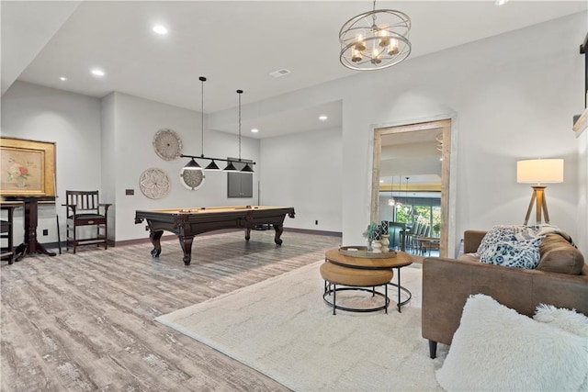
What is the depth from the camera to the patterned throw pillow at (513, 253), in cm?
181.4
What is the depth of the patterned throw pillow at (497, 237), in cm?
268.9
